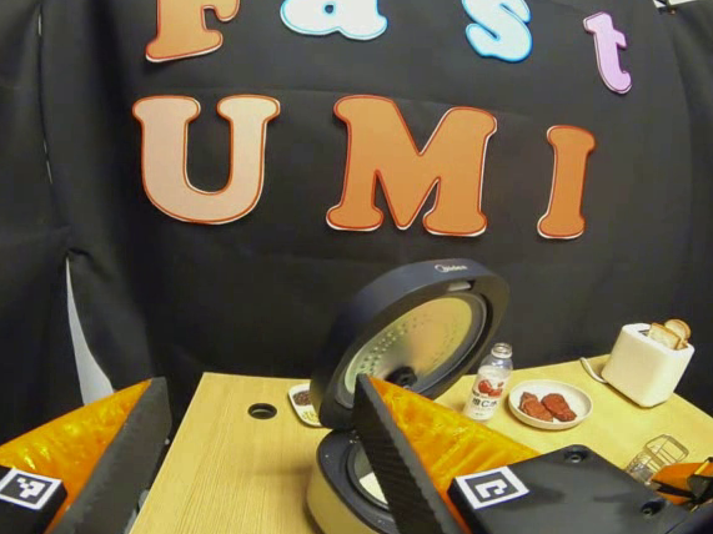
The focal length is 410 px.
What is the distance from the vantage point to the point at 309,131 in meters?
0.76

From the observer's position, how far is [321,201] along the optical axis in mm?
813

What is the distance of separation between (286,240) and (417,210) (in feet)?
0.95

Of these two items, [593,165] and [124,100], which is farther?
[593,165]

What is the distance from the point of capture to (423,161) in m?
0.81

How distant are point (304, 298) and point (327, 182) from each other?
0.982ft

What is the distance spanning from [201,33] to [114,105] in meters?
0.28

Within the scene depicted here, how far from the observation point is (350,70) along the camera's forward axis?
739mm

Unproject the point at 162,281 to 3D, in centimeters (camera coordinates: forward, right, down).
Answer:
(87.6, -46.0, 4.9)

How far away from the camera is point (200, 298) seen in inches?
34.70

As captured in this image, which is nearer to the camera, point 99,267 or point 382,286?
point 382,286

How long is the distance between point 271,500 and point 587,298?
94.4 cm

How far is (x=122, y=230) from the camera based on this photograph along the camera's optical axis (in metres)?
0.84

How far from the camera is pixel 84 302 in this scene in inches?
32.49

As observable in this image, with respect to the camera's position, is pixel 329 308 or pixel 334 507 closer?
pixel 334 507

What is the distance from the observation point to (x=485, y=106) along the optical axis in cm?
80.0

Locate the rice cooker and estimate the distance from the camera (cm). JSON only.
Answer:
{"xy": [418, 338], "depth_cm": 44.9}

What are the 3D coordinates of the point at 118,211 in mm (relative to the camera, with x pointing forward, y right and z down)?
(823, -569, -143)
